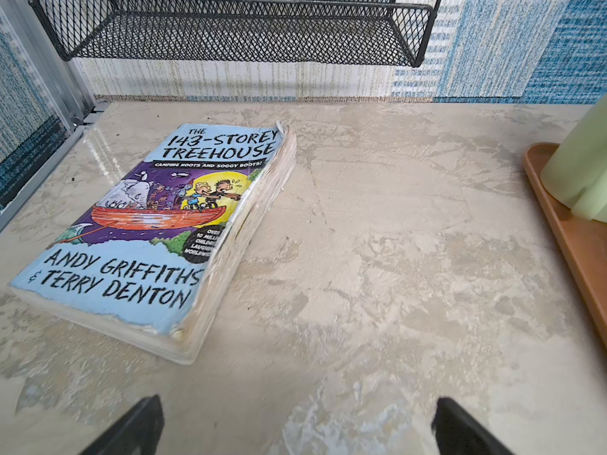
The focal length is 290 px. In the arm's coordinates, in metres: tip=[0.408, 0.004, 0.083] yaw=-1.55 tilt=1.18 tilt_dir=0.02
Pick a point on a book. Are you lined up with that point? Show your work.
Book: pixel (135, 271)
Going straight down, the gripper lands at: (294, 425)
Gap right in the image ≈ -0.098 m
Gap up in the image ≈ 0.072 m
Image right, in the arm's axes = (cos(yaw), sin(yaw)) = (cos(-1.55), sin(-1.55)) = (0.021, -1.000)
Image up, in the arm's axes = (-sin(yaw), cos(yaw)) = (1.000, 0.021)
Move = gap right × image right + gap up × image up = -0.098 × (0.021, -1.000) + 0.072 × (1.000, 0.021) = (0.070, 0.100) m
Target = tip + move = (0.408, 0.004) + (0.070, 0.100) = (0.478, 0.104) m
Distance to move = √(0.070² + 0.100²) = 0.122 m
Lined up (within 0.02 m)? 0.122 ≥ 0.02, so no
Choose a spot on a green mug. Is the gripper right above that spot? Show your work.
Green mug: pixel (586, 173)
Going straight down, the gripper lands at: (294, 425)
Gap right in the image ≈ 0.240 m
Gap up in the image ≈ 0.156 m
Image right, in the arm's axes = (cos(yaw), sin(yaw)) = (cos(-1.55), sin(-1.55)) = (0.021, -1.000)
Image up, in the arm's axes = (-sin(yaw), cos(yaw)) = (1.000, 0.021)
Move = gap right × image right + gap up × image up = 0.240 × (0.021, -1.000) + 0.156 × (1.000, 0.021) = (0.161, -0.237) m
Target = tip + move = (0.408, 0.004) + (0.161, -0.237) = (0.569, -0.233) m
Distance to move = √(0.161² + (-0.237)²) = 0.287 m
Lined up (within 0.02 m)? 0.287 ≥ 0.02, so no
